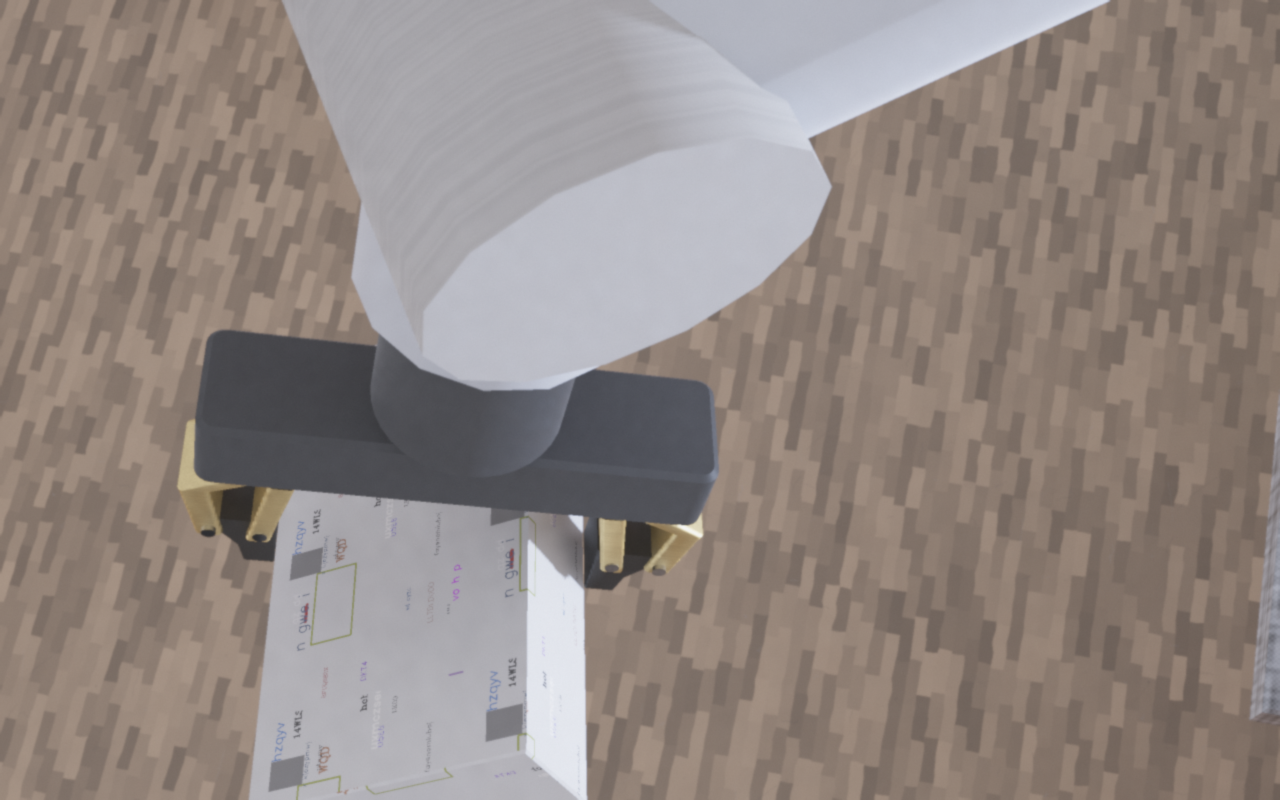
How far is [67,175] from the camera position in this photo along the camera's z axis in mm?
2094

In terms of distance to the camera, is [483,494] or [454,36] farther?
[483,494]

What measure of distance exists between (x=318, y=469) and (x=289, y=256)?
1584 millimetres

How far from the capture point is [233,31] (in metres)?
2.14

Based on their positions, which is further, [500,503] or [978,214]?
[978,214]

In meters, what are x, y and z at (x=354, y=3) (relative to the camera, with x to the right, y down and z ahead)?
(-0.060, -0.083, 0.371)

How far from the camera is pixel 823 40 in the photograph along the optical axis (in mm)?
359

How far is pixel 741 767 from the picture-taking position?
70.74 inches

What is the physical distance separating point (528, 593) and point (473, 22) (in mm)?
214

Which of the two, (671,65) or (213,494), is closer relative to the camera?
(671,65)

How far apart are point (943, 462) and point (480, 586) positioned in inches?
55.12

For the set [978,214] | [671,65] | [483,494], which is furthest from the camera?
[978,214]

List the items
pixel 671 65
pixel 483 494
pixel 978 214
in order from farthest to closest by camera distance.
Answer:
pixel 978 214 → pixel 483 494 → pixel 671 65

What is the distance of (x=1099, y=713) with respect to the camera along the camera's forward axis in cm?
178.0

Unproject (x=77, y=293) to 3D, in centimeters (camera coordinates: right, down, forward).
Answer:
(-65.2, -12.3, 204.3)

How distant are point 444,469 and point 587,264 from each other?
0.12m

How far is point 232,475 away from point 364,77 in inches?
6.30

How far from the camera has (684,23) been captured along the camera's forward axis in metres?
0.36

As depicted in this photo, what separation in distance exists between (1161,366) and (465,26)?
5.409ft

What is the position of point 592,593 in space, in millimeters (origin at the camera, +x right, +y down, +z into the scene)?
(-50, 205, 1870)

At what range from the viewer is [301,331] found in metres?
2.00

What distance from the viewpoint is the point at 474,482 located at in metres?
0.50

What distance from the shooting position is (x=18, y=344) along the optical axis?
6.656 ft
